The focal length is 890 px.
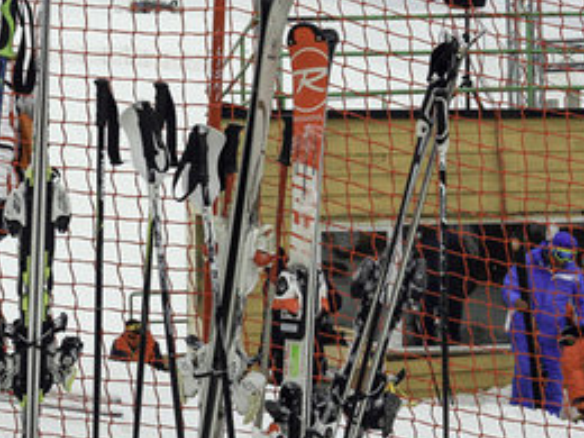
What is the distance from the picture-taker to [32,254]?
2.77 metres

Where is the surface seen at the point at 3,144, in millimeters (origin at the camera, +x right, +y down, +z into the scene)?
(-1278, -329, 3814)

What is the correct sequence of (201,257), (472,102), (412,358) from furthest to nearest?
1. (472,102)
2. (412,358)
3. (201,257)

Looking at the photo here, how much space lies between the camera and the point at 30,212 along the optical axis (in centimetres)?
280

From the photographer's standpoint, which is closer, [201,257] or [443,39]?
[443,39]

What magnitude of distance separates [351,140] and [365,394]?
314 centimetres

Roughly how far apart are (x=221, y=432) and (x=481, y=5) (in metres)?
2.13

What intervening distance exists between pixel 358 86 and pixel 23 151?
29.0 feet

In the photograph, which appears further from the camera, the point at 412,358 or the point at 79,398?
the point at 412,358

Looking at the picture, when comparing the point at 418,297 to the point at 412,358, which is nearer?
the point at 418,297

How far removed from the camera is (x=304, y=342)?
2.82 meters

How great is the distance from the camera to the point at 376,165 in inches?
236

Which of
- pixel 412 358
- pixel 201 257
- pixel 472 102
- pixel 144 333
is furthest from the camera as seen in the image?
pixel 472 102

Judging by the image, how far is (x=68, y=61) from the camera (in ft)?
60.4

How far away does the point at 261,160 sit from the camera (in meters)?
2.81

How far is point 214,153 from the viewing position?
2782 mm

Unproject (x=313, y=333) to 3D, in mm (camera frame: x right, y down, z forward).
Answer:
(63, 359, 2813)

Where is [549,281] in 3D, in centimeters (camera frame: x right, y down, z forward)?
(172, 42, 623)

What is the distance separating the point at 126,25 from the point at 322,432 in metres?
27.9

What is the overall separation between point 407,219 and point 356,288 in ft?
1.00

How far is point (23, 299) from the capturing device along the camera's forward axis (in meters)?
2.86

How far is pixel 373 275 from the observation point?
10.4 ft

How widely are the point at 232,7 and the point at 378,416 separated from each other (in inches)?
64.5
